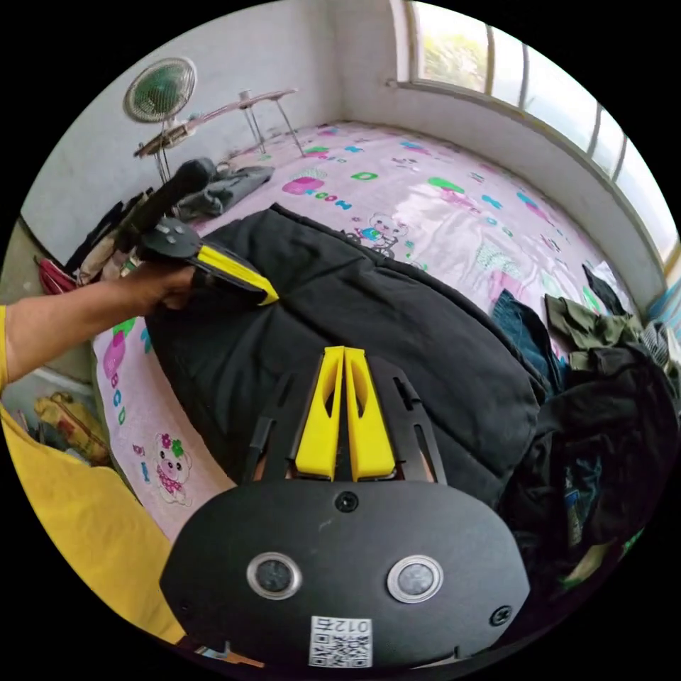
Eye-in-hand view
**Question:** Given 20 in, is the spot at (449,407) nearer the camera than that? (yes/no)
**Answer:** Yes

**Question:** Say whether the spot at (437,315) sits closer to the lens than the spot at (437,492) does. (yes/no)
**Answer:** No

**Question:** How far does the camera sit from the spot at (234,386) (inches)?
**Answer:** Roughly 8.6 in from the viewpoint.

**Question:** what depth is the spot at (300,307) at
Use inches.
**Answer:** The spot at (300,307) sits about 10.1 in away.

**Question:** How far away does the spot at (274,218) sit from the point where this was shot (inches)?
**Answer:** Around 14.9 in.

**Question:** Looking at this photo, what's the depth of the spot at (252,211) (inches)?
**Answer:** That's 20.5 in.

